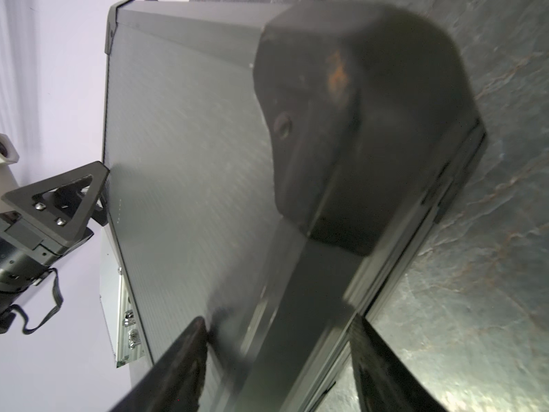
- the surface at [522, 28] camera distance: 0.096 meters
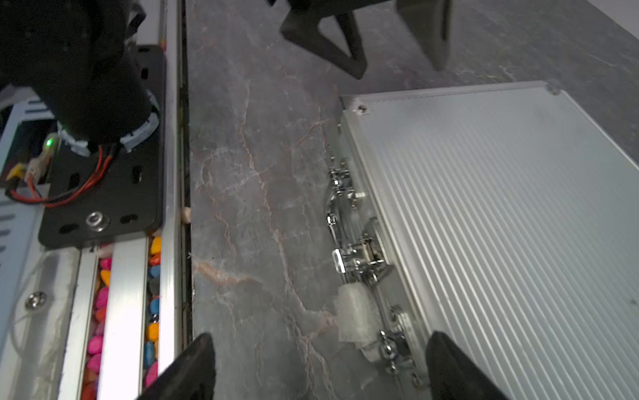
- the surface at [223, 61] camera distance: 0.302 meters
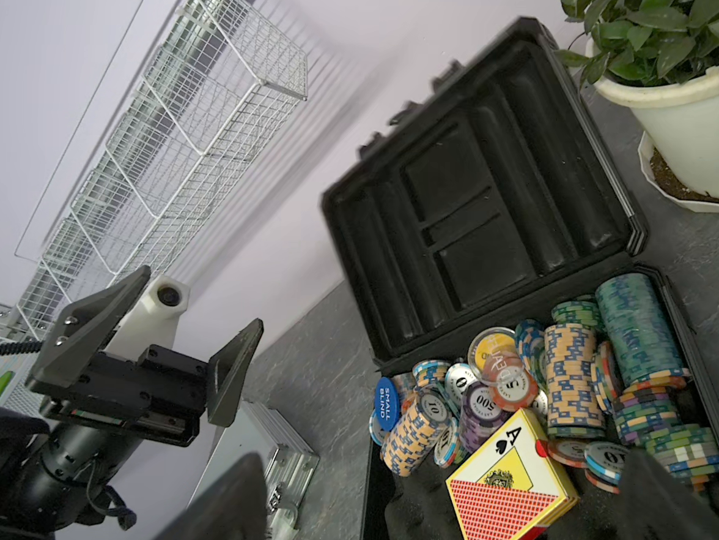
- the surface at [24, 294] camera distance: 0.840 meters
